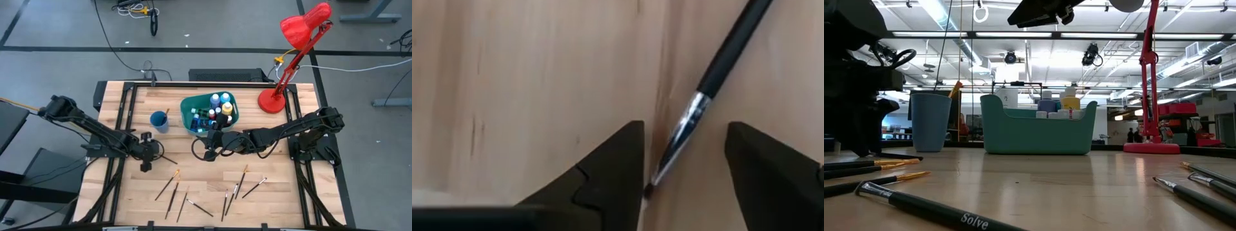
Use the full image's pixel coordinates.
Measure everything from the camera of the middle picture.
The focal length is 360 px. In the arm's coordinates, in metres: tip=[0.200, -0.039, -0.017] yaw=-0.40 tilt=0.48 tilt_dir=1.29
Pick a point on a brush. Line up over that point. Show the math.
Brush: pixel (748, 31)
Spot straight below the gripper: (689, 140)
Offset right in the picture ≈ 0.017 m
Offset up in the picture ≈ 0.031 m
Picture right, in the arm's axes = (cos(yaw), sin(yaw)) = (cos(-0.40), sin(-0.40)) = (0.921, -0.389)
Picture up, in the arm's axes = (-sin(yaw), cos(yaw)) = (0.389, 0.921)
Move = offset right * picture right + offset up * picture up = 0.017 * (0.921, -0.389) + 0.031 * (0.389, 0.921) = (0.028, 0.022) m
Goal = tip + move = (0.200, -0.039) + (0.028, 0.022) = (0.228, -0.017) m
Distance to move = sqrt(0.028^2 + 0.022^2) = 0.036 m
Already lined up (within 0.02 m)? 0.036 >= 0.02, so no
